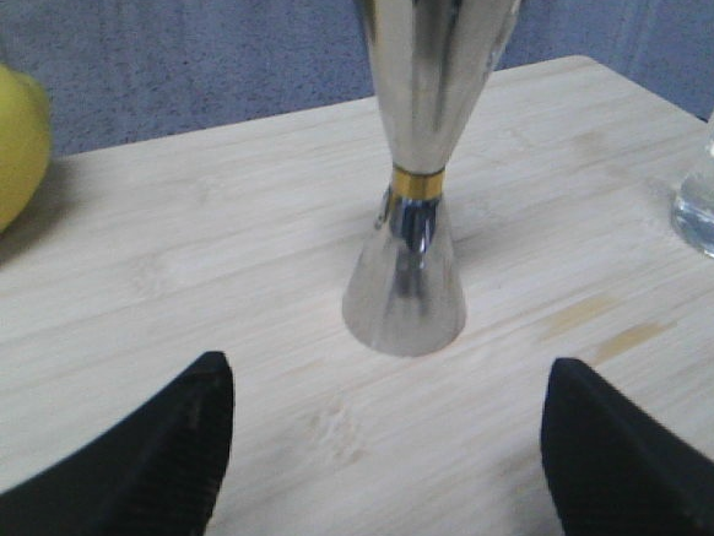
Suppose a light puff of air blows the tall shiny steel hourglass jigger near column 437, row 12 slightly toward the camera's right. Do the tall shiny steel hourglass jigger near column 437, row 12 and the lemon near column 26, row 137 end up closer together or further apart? further apart
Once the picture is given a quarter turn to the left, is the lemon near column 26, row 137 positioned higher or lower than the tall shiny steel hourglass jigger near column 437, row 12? lower
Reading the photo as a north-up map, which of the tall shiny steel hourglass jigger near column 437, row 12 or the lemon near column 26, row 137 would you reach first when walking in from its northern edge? the tall shiny steel hourglass jigger
